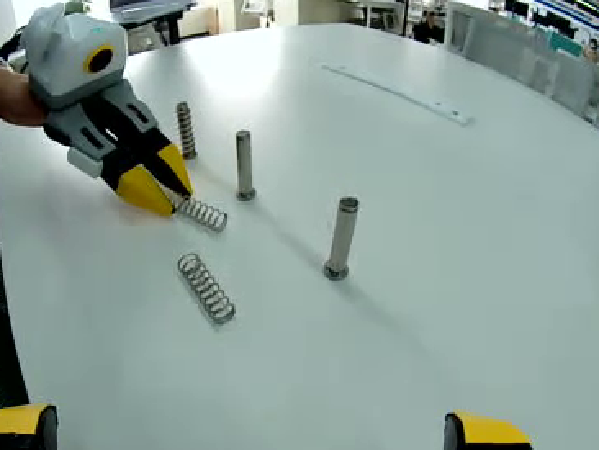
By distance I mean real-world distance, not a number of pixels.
(1) How far are pixel (81, 112) and pixel (174, 409) from each other?
Solution: 23.3 centimetres
(2) Estimate the depth separation of pixel (159, 66) relative to pixel (486, 257).
Solution: 36.8 centimetres
(3) What's the depth to pixel (81, 112)?
Solution: 22.9 centimetres
(4) What's the camera depth reading for pixel (517, 228)?
Solution: 29.1 centimetres
